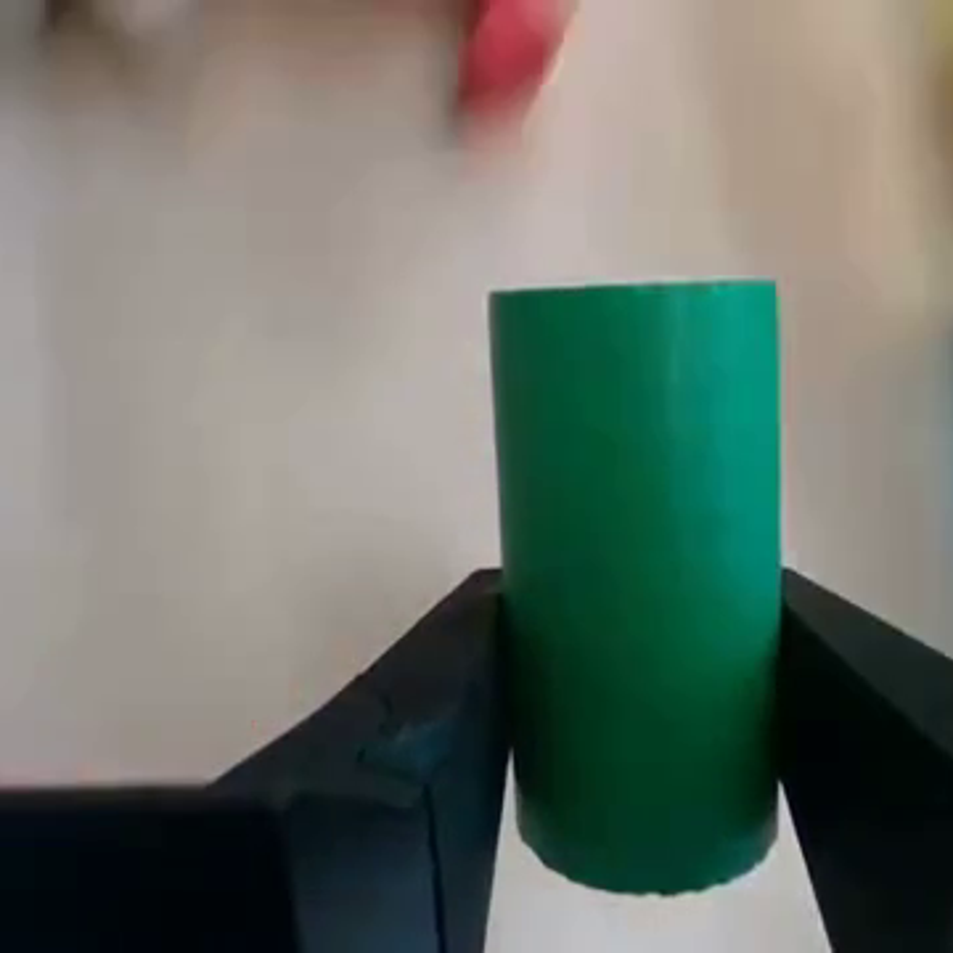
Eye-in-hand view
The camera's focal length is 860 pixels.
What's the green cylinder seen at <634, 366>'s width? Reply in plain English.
That'd be about 1.1 in.
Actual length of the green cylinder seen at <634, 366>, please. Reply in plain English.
Maybe 2.3 in.
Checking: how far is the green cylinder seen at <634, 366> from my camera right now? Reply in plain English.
Close to 3.1 in.
